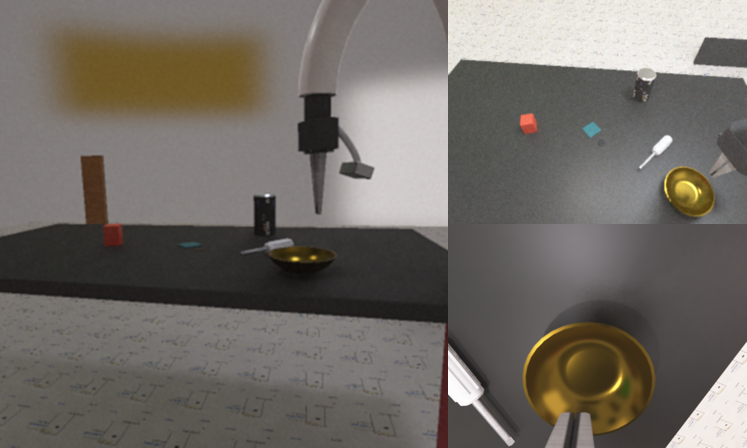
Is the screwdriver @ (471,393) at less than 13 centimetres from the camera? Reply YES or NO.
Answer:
NO
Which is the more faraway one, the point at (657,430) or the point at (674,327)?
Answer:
Of the point at (657,430) and the point at (674,327), the more distant from the viewpoint is the point at (657,430).
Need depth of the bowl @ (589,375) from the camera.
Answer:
The distance from the camera to the bowl @ (589,375) is 19.6 centimetres.
